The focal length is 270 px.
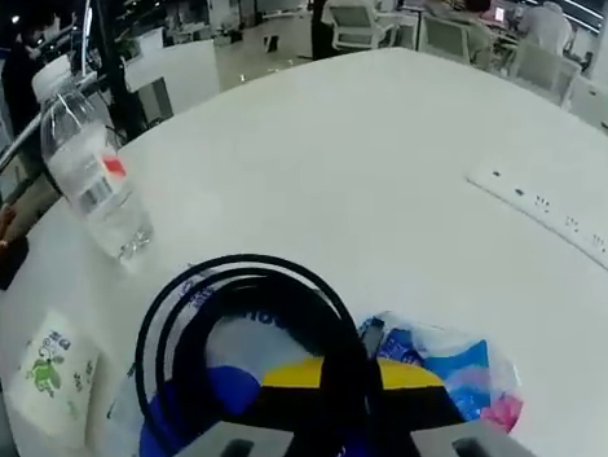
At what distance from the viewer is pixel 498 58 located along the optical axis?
1374mm

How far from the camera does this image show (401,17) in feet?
7.710

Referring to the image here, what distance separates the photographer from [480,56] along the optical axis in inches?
52.58

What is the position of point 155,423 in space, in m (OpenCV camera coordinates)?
(-0.090, 0.106, 0.108)

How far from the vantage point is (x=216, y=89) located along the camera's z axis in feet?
5.582

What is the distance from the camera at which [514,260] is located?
16.5cm

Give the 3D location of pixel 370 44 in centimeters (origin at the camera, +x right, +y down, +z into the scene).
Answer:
(55.4, -178.2, 213.3)

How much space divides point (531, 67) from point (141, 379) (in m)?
2.193

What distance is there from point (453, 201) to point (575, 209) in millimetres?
171

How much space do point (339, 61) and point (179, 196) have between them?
528 millimetres

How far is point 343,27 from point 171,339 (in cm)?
288.9

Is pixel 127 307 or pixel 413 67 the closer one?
pixel 127 307

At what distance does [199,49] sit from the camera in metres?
1.448

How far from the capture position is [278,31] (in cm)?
380.9

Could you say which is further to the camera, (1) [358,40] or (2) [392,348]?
(1) [358,40]

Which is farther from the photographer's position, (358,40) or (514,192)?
(358,40)

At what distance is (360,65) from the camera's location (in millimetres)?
539

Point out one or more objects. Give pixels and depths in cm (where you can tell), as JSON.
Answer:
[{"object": "black cable coil", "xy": [236, 307]}, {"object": "white table", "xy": [358, 145], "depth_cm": 28.6}, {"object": "tipped cup", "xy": [51, 372]}, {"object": "bottle", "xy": [93, 184]}, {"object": "white power strip", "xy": [565, 229], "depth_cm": 17.6}]
